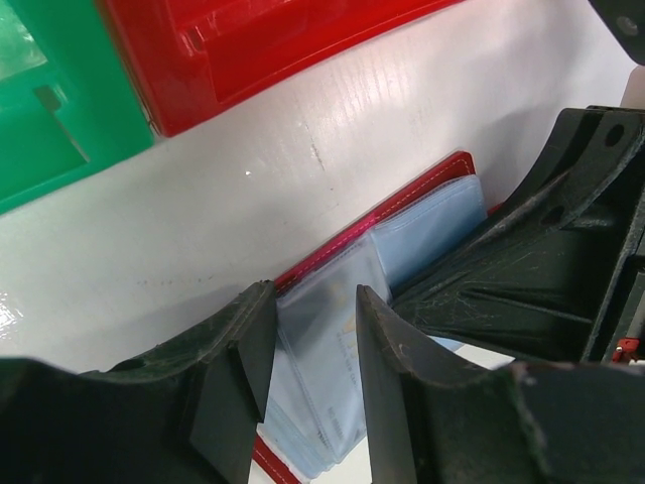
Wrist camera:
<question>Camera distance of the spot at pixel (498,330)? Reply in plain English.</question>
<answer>The distance from the camera to the spot at pixel (498,330) is 0.172 m.</answer>
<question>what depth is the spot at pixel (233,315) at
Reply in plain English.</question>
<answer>The z-distance from the camera to the spot at pixel (233,315) is 0.105 m.</answer>
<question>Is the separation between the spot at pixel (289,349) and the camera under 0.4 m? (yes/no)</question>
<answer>Yes.</answer>
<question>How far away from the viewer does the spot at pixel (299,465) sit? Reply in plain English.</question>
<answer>Looking through the camera, the spot at pixel (299,465) is about 0.187 m away.</answer>
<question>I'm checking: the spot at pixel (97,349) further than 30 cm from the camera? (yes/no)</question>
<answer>No.</answer>
